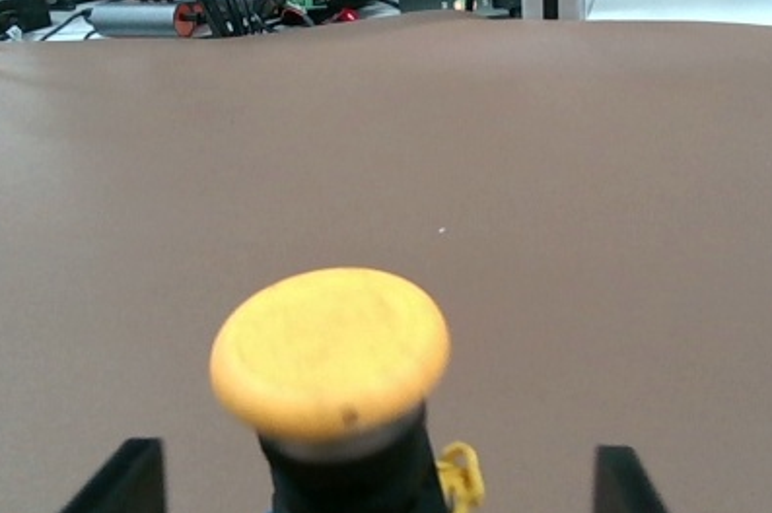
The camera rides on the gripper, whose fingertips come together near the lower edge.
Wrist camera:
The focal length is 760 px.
* **the button seen at x=331, y=350 gripper-relative location (cm; count right and down and forward as positive):** -0.4, -4.4, -4.6
